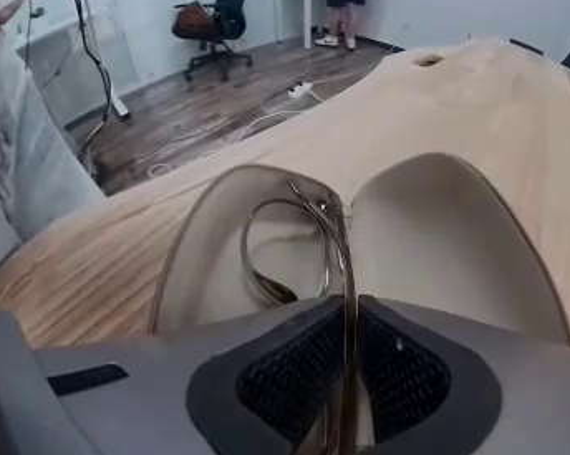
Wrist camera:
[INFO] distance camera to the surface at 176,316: 6.2 in
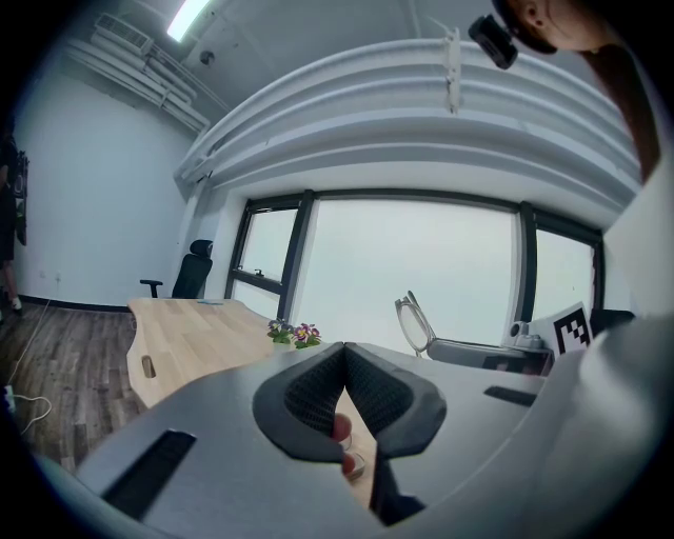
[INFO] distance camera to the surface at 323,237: 50.8 in
